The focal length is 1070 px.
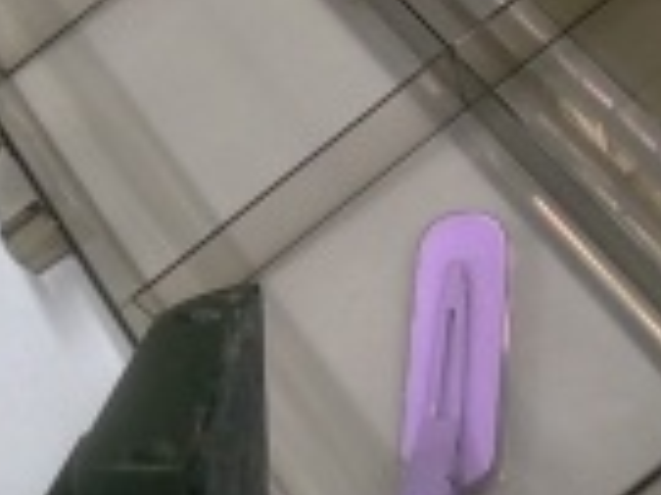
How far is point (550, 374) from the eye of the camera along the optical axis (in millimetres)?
163

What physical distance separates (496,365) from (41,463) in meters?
0.079

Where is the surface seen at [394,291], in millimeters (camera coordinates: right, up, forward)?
(11, -7, 176)

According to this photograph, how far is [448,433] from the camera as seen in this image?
0.514ft

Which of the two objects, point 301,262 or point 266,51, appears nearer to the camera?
point 301,262

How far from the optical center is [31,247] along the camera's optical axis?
178mm

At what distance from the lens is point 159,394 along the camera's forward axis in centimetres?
8.0

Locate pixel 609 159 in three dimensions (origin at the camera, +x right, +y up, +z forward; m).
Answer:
(0.046, 0.014, 0.175)

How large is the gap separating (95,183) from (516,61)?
3.14 inches

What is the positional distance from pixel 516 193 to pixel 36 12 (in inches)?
4.25

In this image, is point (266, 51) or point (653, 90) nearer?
point (653, 90)

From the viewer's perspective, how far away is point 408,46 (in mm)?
194

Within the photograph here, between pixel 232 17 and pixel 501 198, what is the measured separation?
67 mm

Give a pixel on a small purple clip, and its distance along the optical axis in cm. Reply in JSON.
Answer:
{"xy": [448, 370], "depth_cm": 16.2}

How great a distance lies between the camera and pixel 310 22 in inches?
7.98

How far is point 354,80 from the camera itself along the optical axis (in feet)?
0.639

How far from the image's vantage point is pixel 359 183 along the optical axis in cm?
18.5
